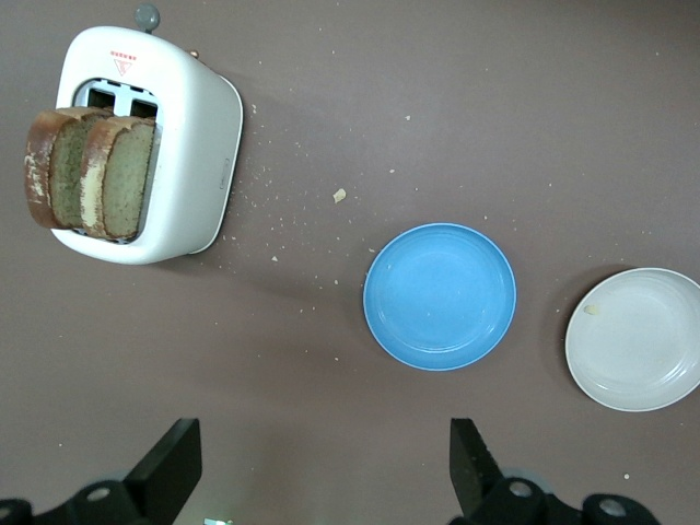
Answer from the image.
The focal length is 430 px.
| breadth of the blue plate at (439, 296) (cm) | 19.9 |
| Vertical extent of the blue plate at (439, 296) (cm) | 1.7 |
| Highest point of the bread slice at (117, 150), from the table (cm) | 23.6 |
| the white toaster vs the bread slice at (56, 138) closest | bread slice |
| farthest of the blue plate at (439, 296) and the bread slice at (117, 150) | blue plate |
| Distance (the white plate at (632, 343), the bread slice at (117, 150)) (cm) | 63.5 |
